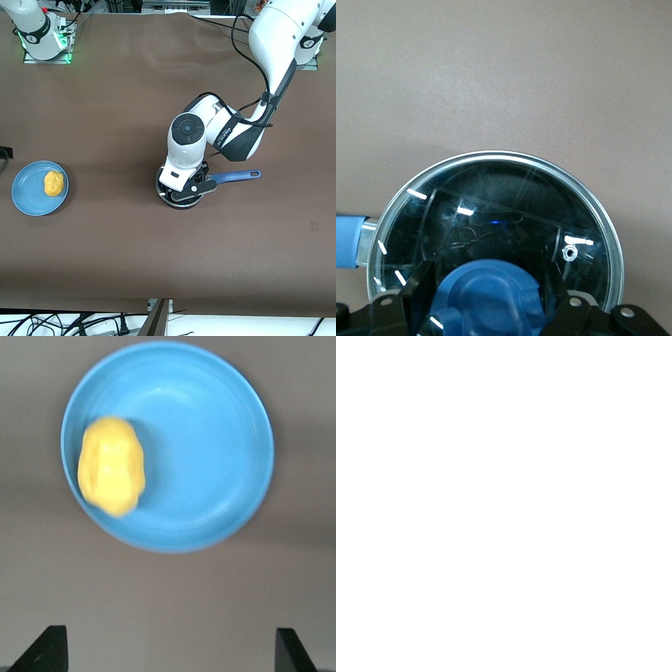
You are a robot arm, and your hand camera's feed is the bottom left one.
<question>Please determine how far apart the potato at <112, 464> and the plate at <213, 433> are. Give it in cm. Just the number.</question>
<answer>10.0</answer>
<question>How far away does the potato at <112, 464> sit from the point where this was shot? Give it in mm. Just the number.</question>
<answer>302</answer>
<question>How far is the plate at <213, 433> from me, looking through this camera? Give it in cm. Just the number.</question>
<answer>33.5</answer>
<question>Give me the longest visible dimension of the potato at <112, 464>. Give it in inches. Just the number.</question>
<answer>3.5</answer>
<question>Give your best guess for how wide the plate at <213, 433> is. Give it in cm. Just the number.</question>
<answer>19.6</answer>
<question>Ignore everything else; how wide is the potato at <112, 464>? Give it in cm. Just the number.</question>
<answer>5.8</answer>
